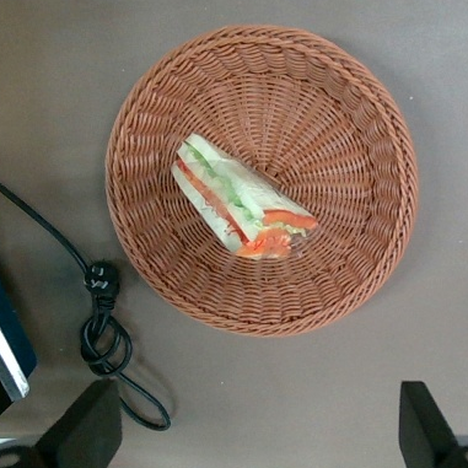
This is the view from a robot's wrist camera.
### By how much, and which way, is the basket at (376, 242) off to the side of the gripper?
Right 8.9 centimetres.

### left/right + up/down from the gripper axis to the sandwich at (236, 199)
Left 3.9 centimetres, up 4.3 centimetres.

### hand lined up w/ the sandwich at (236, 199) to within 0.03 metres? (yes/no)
No.

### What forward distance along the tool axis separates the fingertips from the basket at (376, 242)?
30.3 centimetres.

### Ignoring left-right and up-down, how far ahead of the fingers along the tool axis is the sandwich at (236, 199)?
24.2 centimetres.

